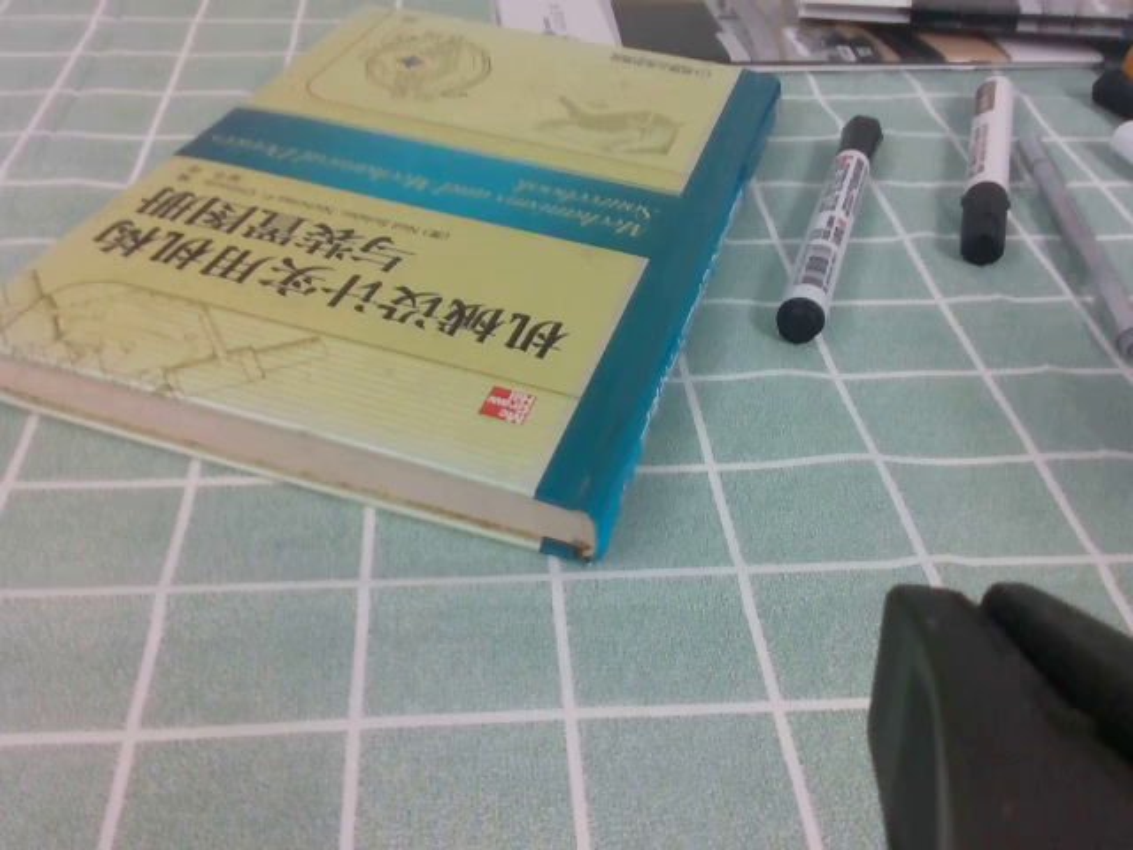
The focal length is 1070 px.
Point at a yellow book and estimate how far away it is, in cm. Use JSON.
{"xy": [372, 268], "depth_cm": 33.3}
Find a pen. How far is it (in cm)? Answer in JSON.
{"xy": [829, 227], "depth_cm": 38.5}
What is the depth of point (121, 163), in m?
0.417
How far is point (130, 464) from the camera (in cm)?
29.8
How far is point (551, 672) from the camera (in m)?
0.254
